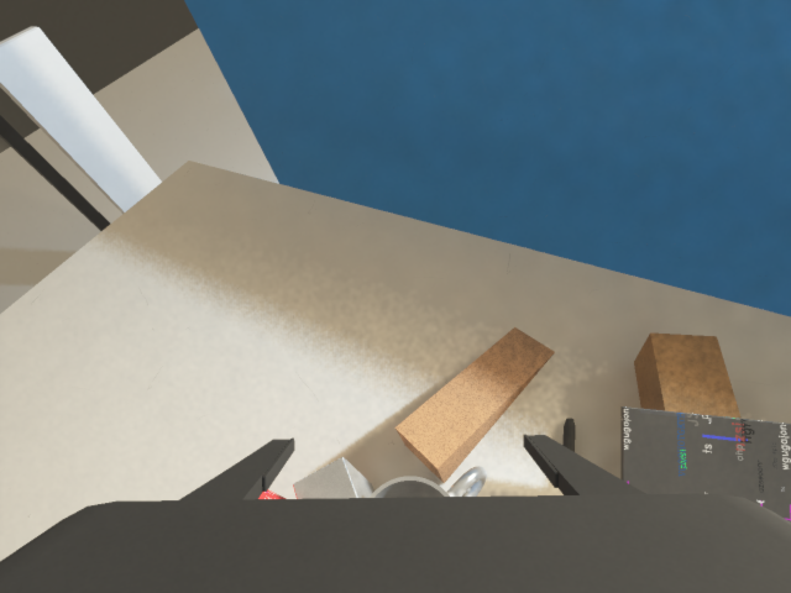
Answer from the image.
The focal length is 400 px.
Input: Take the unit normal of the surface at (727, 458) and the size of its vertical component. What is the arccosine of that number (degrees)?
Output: 26 deg
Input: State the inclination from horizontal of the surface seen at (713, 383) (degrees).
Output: 0 deg
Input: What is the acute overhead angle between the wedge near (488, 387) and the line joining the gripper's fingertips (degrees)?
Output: 44 deg
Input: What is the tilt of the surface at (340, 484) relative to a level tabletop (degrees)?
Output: 0 deg
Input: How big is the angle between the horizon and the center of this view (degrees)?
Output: 51 deg
